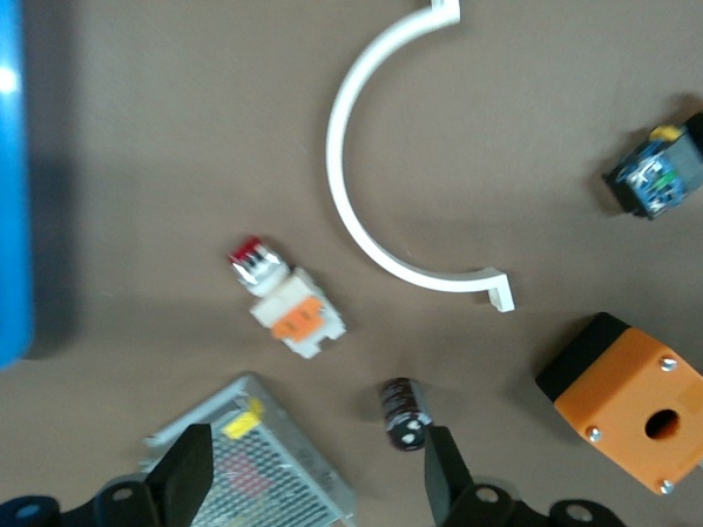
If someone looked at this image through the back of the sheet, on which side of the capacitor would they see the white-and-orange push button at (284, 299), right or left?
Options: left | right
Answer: right
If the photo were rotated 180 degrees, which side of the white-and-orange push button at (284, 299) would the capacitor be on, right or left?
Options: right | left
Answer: left
